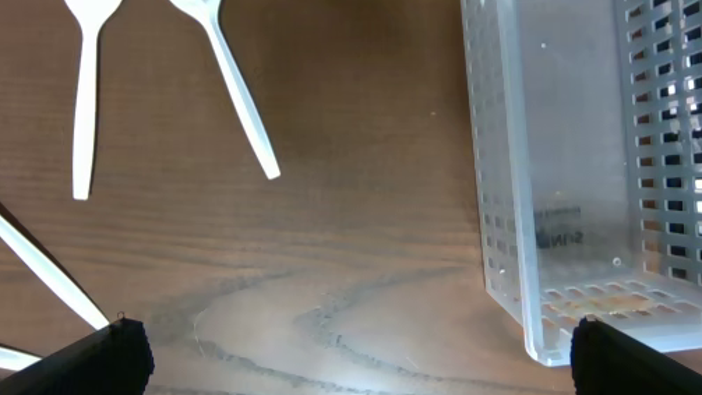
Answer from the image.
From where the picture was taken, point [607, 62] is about 29.6 centimeters away.
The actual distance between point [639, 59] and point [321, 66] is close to 20.3 centimeters.
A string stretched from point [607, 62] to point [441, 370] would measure 23.2 centimeters.
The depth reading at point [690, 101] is 24.6 centimeters.
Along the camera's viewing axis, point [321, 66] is 28.5 centimeters out.
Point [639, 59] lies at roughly 28.2 centimeters from the camera.
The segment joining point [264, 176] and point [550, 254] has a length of 19.4 centimeters.
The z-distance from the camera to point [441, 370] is 29.7 centimeters.
